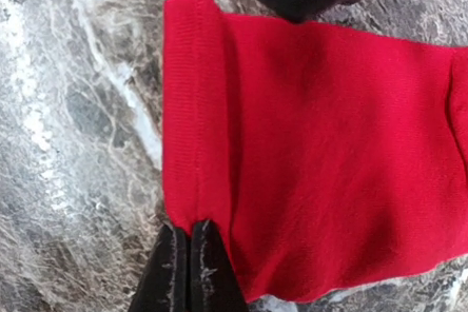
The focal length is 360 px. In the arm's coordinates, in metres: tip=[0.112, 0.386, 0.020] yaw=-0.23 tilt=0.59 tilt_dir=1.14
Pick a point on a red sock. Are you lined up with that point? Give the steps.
Red sock: pixel (352, 157)
Spot straight below the gripper: (180, 224)
Offset right in the image ≈ 0.048 m
Offset up in the image ≈ 0.017 m
Image right, in the arm's axes = (cos(yaw), sin(yaw)) = (cos(-0.23), sin(-0.23)) = (0.974, -0.228)
Image up, in the arm's axes = (-sin(yaw), cos(yaw)) = (0.228, 0.974)
Move = offset right · image right + offset up · image up = 0.048 · (0.974, -0.228) + 0.017 · (0.228, 0.974) = (0.051, 0.006) m
Goal = tip + move = (0.112, 0.386) + (0.051, 0.006) = (0.163, 0.392) m
Distance to move = √(0.051² + 0.006²) = 0.051 m
Lined up (within 0.02 m)? 0.051 ≥ 0.02, so no
